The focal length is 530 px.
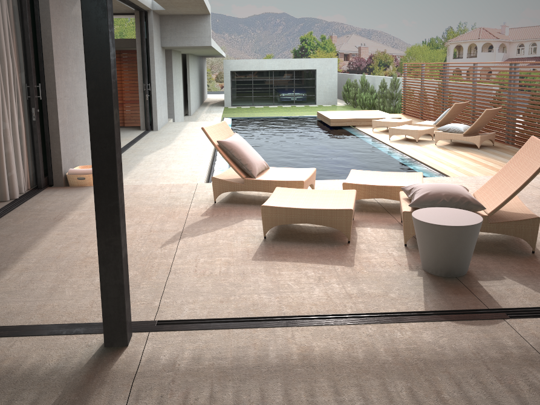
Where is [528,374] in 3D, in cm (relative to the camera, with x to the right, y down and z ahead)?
(121, 80, 262)

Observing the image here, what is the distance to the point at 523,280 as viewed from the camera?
3730 mm

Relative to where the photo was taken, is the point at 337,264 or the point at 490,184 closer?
the point at 337,264

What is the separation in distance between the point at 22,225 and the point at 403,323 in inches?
146

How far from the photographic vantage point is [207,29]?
15.4m

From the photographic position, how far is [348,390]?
2.50m

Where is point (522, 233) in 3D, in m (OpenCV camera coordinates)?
(1.94, 0.23, 4.19)

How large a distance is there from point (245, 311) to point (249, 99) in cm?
2921

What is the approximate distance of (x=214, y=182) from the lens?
573 centimetres

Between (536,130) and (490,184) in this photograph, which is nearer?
(490,184)

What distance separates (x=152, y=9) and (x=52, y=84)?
8.42 metres

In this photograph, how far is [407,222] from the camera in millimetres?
4340

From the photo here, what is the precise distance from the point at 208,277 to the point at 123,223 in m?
1.18

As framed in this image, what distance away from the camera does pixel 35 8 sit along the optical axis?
6113 mm

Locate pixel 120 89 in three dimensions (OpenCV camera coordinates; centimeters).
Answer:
(-533, -404, 1868)

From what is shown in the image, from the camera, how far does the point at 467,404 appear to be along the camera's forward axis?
94.6 inches

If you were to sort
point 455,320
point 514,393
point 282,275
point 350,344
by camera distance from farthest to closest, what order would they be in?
point 282,275 > point 455,320 > point 350,344 > point 514,393

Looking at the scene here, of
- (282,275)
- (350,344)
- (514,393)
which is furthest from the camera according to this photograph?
(282,275)

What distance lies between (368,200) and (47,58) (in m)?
4.14

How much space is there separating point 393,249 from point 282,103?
2826cm

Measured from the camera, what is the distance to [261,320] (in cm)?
315

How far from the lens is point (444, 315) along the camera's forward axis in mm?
3190

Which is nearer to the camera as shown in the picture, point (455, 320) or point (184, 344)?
point (184, 344)
